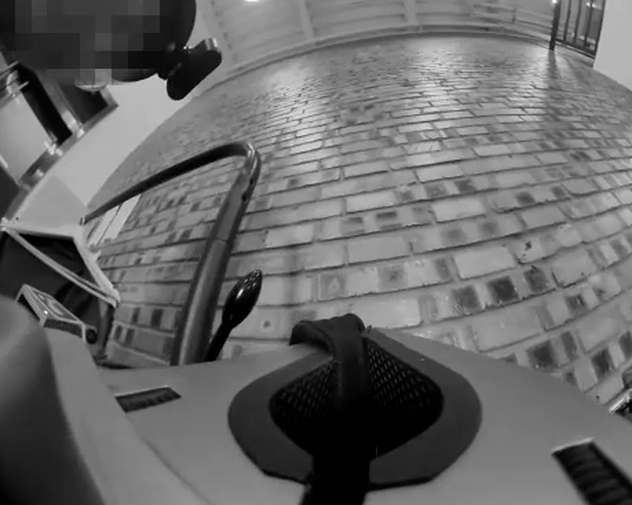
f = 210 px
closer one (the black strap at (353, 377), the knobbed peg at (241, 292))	The black strap.
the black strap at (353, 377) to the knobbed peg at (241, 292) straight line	0.097 metres.
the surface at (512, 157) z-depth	0.359 metres.
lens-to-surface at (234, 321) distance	0.156 metres.
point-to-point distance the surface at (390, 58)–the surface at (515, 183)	1.604 metres.
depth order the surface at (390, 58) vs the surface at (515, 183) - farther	The surface at (390, 58).
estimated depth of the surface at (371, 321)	0.322 metres.
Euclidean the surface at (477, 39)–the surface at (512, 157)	3.034 metres.
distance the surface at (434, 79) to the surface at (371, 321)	1.202 metres.
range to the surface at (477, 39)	1.278 metres.
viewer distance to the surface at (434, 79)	0.730 metres.
